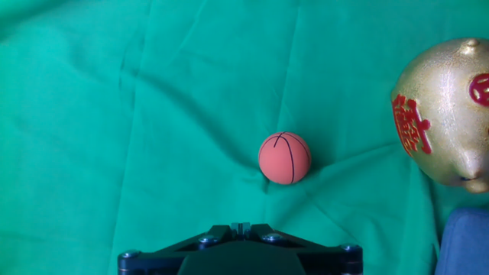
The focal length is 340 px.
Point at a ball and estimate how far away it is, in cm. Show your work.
Location: (284, 155)
Edge pixels: (280, 132), (289, 183)
Size in pixels = sqrt((289 - 280)**2 + (183 - 132)**2) = 52 px
Physical size ~ 5.8 cm
Depth = focal length * physical size / size in pixels = 340 * 5.8 / 52 = 37.9 cm
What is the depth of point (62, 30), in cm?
42.4
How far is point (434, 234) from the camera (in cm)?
41.9
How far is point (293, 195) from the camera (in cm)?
42.2
